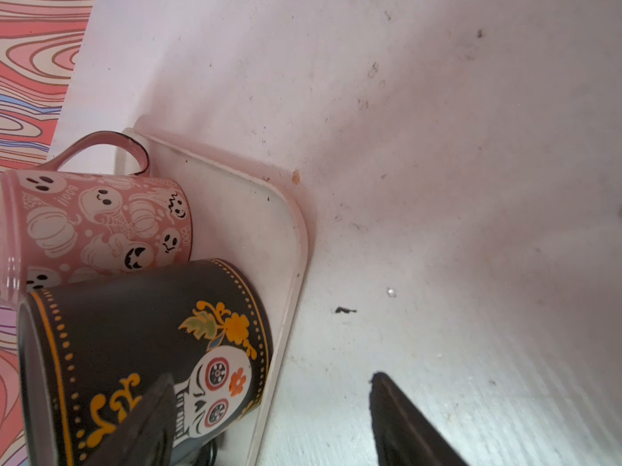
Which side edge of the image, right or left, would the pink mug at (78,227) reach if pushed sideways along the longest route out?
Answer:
right
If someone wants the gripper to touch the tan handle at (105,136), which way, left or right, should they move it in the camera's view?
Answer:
left
